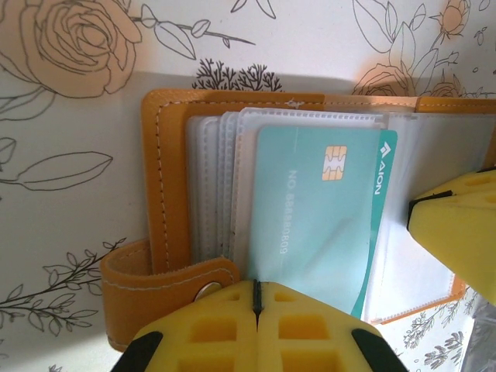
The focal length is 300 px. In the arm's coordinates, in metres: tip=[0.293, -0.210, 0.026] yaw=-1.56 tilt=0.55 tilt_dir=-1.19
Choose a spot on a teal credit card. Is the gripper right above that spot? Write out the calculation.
Teal credit card: at (322, 177)
Going straight down, the gripper lands at: (236, 276)
Error right in the picture ≈ 0.022 m
Error up in the picture ≈ 0.036 m
Picture right, in the arm's axes = (cos(yaw), sin(yaw)) = (cos(-1.56), sin(-1.56)) = (0.011, -1.000)
Picture up, in the arm's axes = (-sin(yaw), cos(yaw)) = (1.000, 0.011)
Move = error right · picture right + error up · picture up = 0.022 · (0.011, -1.000) + 0.036 · (1.000, 0.011) = (0.036, -0.022) m
New position = tip + move = (0.293, -0.210) + (0.036, -0.022) = (0.329, -0.232) m
Distance to move = √(0.036² + (-0.022)²) = 0.042 m
Lined up (within 0.02 m)? 0.042 ≥ 0.02, so no
